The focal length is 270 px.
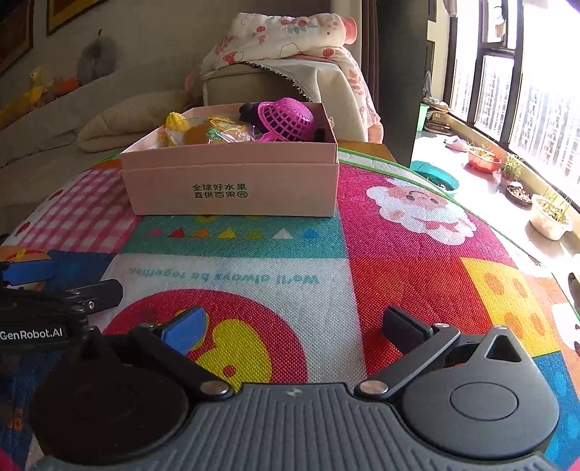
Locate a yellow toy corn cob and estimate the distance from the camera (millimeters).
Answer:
(176,121), 271 millimeters

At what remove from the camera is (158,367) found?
2.47 inches

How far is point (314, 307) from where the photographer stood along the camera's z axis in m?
0.164

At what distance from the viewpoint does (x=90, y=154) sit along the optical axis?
673 millimetres

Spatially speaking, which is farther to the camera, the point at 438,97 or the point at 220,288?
the point at 438,97

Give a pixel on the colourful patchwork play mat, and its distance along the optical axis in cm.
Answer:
[417, 275], 18.2 cm

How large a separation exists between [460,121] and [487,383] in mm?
3406

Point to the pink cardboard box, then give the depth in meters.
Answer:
(232,181), 0.219 meters

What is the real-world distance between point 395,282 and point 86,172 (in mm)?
485

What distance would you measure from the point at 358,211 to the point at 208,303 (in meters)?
0.158

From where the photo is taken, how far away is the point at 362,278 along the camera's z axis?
183mm

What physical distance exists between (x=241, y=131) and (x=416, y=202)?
0.198 meters

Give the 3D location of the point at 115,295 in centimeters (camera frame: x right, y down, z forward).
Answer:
(-12.1, 3.4, 15.1)

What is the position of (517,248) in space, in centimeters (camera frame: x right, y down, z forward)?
(26.8, 0.4, 24.4)

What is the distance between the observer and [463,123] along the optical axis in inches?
95.41

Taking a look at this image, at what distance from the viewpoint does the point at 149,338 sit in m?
0.074

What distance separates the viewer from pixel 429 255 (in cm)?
19.9

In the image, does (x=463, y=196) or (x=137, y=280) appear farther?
(x=463, y=196)

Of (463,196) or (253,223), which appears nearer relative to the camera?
(253,223)

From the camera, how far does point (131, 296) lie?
6.55 inches
